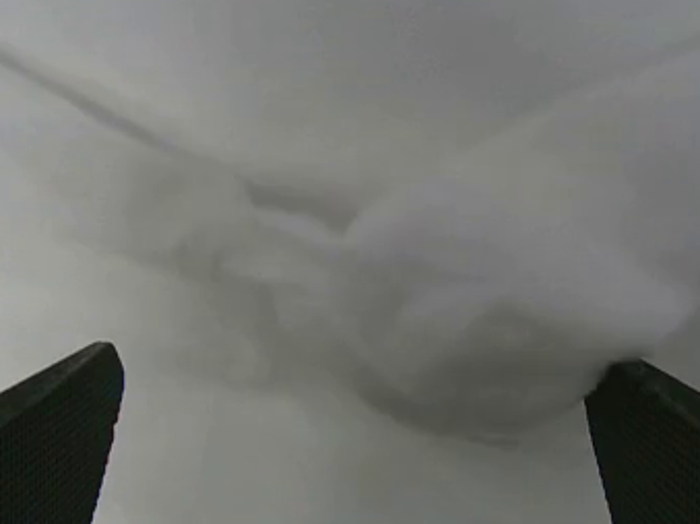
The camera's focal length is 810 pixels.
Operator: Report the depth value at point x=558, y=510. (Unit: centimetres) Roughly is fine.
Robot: around 18 cm
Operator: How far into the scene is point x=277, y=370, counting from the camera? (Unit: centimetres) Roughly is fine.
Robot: around 18 cm
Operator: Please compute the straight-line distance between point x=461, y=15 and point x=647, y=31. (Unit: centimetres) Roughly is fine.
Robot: around 3 cm
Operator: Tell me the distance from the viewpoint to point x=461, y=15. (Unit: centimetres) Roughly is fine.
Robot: around 15 cm
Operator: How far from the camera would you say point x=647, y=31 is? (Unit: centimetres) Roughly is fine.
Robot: around 15 cm
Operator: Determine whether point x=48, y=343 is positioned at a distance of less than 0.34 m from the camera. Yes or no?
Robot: yes
